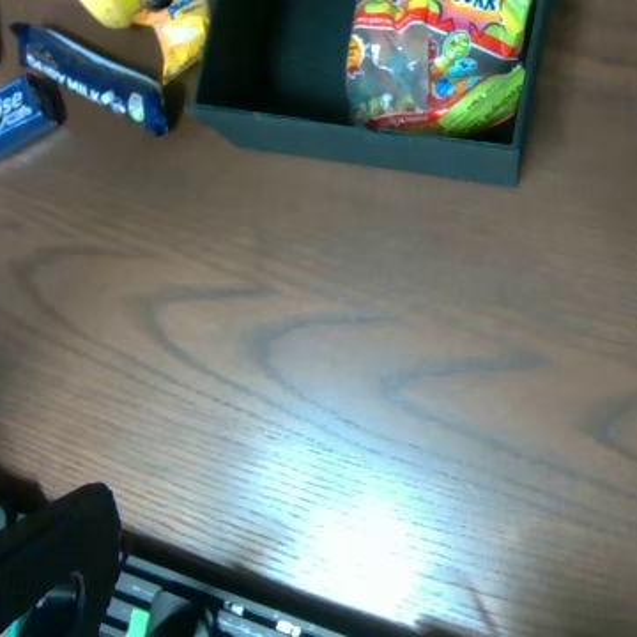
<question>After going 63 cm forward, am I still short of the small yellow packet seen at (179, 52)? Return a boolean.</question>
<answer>false</answer>
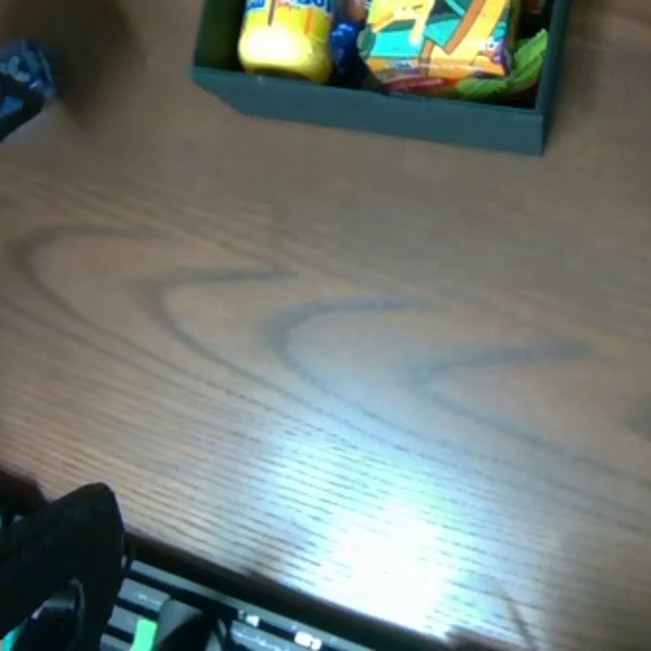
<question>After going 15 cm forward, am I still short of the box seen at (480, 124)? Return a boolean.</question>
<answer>true</answer>
